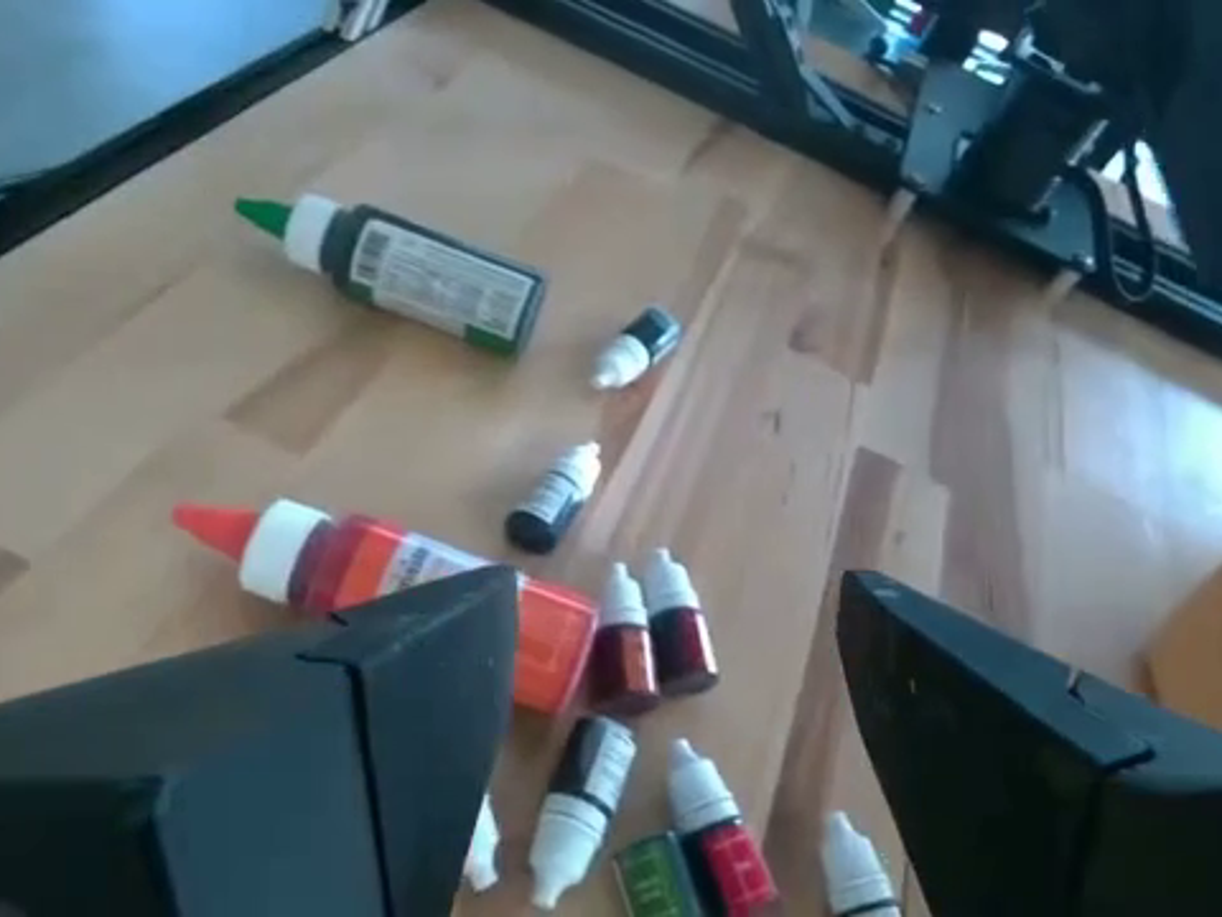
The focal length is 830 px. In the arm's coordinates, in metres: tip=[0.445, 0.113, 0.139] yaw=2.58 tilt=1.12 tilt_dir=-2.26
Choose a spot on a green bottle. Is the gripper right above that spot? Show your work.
Green bottle: at (411, 271)
Where the gripper would land: (508, 894)
Error right in the picture ≈ -0.061 m
Error up in the picture ≈ 0.192 m
Picture right, in the arm's axes = (cos(yaw), sin(yaw)) = (cos(2.58), sin(2.58)) = (-0.846, 0.533)
Picture up, in the arm's axes = (-sin(yaw), cos(yaw)) = (-0.533, -0.846)
Move = error right × picture right + error up × picture up = -0.061 × (-0.846, 0.533) + 0.192 × (-0.533, -0.846) = (-0.051, -0.195) m
Goal = tip + move = (0.445, 0.113) + (-0.051, -0.195) = (0.394, -0.082) m
Length of the move = √((-0.051)² + (-0.195)²) = 0.202 m
Lined up (within 0.02 m)? 0.202 ≥ 0.02, so no
